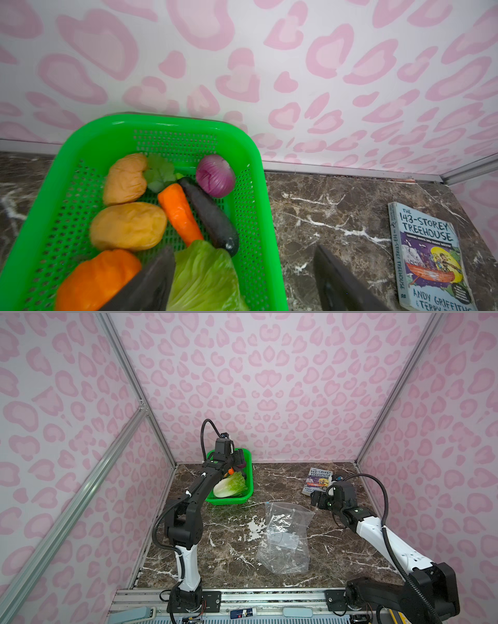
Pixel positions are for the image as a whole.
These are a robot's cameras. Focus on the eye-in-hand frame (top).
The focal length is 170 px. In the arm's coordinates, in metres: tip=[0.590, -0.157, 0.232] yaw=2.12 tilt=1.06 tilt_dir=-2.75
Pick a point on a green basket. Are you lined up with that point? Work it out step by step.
Green basket: at (168, 121)
Going straight down, the gripper lands at: (209, 267)
Offset right in the image ≈ -0.086 m
Offset up in the image ≈ 0.190 m
Image right, in the arm's axes = (cos(yaw), sin(yaw)) = (cos(2.12), sin(2.12)) = (-0.522, 0.853)
Image up, in the arm's axes = (-sin(yaw), cos(yaw)) = (-0.853, -0.522)
Move = offset right × image right + offset up × image up = -0.086 × (-0.522, 0.853) + 0.190 × (-0.853, -0.522) = (-0.117, -0.173) m
New position = tip + move = (0.590, -0.157) + (-0.117, -0.173) = (0.473, -0.330) m
Length of the move = √((-0.117)² + (-0.173)²) = 0.209 m
Lined up (within 0.02 m)? 0.209 ≥ 0.02, so no
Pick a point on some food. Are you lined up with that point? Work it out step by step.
Food: at (129, 225)
Going straight down, the gripper lands at: (209, 267)
Offset right in the image ≈ -0.105 m
Offset up in the image ≈ 0.044 m
Image right, in the arm's axes = (cos(yaw), sin(yaw)) = (cos(2.12), sin(2.12)) = (-0.522, 0.853)
Image up, in the arm's axes = (-sin(yaw), cos(yaw)) = (-0.853, -0.522)
Move = offset right × image right + offset up × image up = -0.105 × (-0.522, 0.853) + 0.044 × (-0.853, -0.522) = (0.017, -0.113) m
New position = tip + move = (0.590, -0.157) + (0.017, -0.113) = (0.607, -0.270) m
Length of the move = √(0.017² + (-0.113)²) = 0.114 m
Lined up (within 0.02 m)? 0.114 ≥ 0.02, so no
